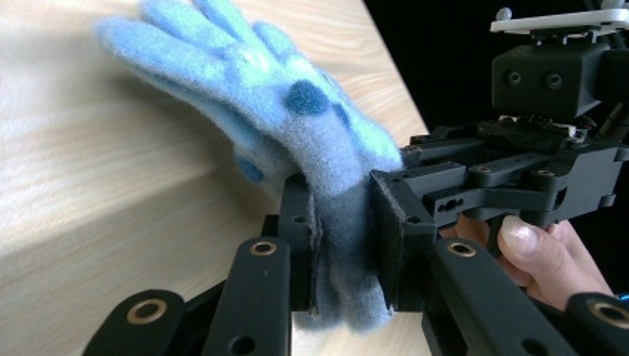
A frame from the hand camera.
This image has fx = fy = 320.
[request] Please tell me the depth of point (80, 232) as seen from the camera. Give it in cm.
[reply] 9.1 cm
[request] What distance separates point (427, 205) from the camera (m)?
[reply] 0.106 m
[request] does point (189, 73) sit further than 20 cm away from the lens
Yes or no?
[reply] no
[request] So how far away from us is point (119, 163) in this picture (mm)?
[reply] 106 mm
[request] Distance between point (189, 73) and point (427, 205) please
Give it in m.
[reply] 0.082 m
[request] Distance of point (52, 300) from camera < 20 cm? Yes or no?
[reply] yes
